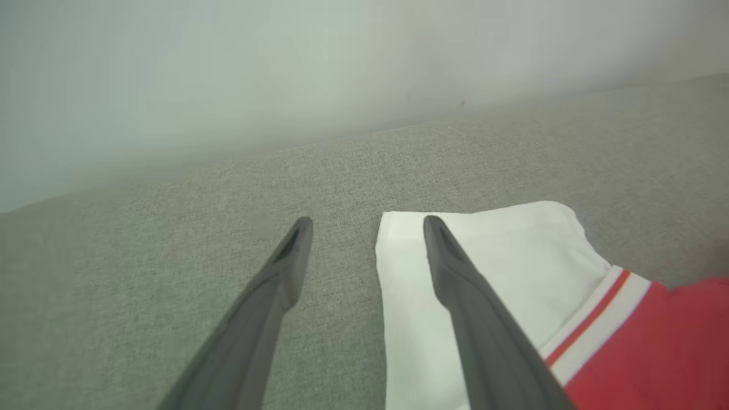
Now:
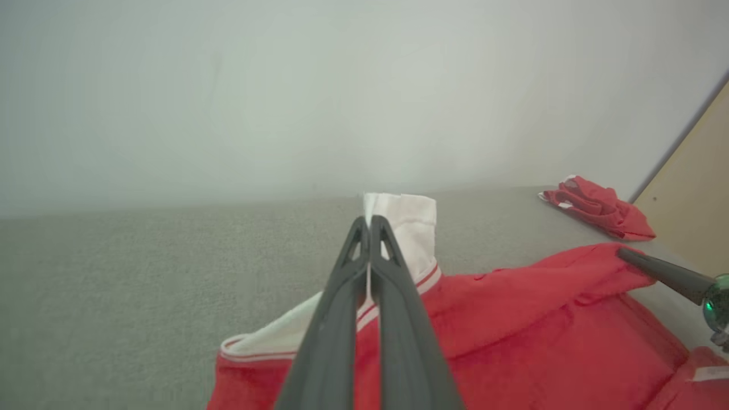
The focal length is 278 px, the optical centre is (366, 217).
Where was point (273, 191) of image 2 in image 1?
[345, 110]
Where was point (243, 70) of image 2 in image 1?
out of view
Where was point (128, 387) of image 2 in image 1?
out of view
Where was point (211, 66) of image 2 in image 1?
out of view
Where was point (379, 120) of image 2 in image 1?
out of view
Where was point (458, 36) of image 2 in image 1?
out of view
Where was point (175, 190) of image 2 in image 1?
[223, 126]
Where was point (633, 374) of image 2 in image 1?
out of view
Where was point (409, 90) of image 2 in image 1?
out of view
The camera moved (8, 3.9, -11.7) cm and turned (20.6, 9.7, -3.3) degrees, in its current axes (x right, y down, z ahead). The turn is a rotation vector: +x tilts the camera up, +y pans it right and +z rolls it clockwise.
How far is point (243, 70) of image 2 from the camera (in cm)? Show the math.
In image 1: out of view, so can't triangulate
Estimated depth ≈ 38.1 cm
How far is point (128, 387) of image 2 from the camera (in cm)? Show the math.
In image 1: out of view, so can't triangulate
Estimated depth ≈ 16.7 cm
